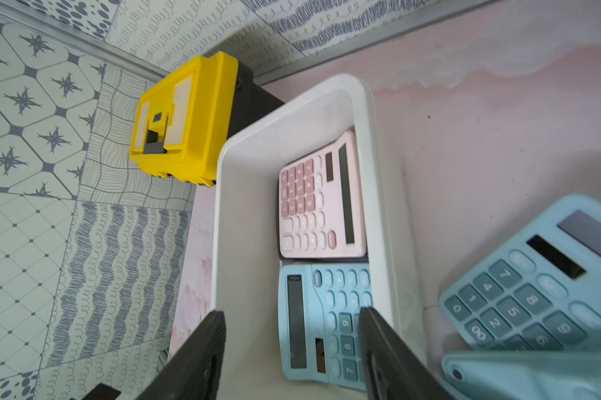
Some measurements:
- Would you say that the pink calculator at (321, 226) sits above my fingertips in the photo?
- Yes
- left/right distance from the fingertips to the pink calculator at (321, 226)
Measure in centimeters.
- Right 3.5 cm
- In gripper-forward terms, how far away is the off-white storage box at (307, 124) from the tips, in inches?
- 7.3 in
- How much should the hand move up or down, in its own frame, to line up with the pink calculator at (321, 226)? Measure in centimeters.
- Down 6.6 cm
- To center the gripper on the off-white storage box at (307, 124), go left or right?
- Right
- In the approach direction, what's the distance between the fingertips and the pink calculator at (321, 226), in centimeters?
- 15.5 cm
